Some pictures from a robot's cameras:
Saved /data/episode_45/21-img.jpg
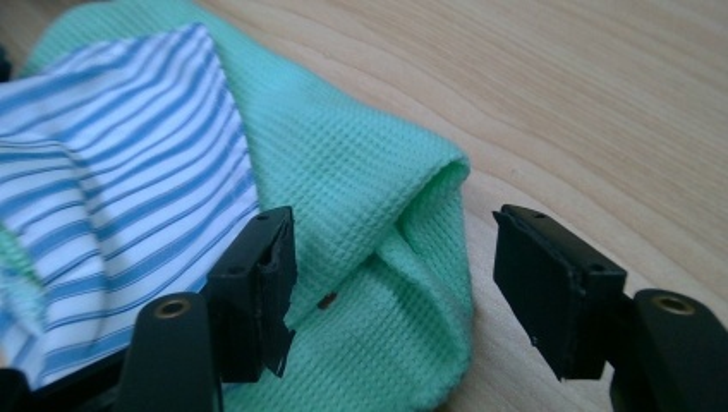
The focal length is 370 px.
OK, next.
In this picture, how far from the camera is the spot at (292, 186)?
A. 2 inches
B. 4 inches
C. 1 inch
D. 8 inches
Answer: B
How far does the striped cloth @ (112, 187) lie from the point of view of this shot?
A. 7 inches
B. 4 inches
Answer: B
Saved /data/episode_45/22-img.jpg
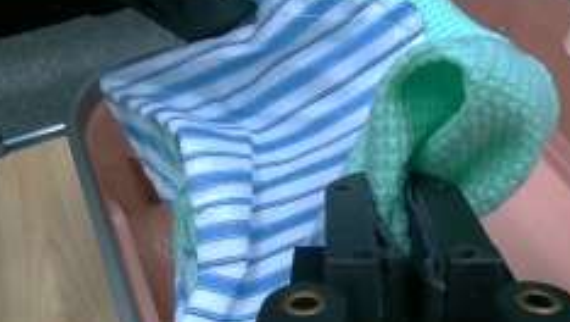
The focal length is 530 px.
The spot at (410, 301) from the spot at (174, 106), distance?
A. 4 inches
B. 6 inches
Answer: A
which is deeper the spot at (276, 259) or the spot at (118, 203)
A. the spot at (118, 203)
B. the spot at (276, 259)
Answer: A
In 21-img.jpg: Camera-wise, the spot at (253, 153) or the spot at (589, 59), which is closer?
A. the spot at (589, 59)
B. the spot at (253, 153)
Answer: B
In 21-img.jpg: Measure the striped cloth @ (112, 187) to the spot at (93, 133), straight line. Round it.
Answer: 1 inch
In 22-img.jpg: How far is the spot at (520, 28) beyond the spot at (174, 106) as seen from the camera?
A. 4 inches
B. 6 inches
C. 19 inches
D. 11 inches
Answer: B
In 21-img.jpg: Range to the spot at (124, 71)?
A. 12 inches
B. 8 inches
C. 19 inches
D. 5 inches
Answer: D
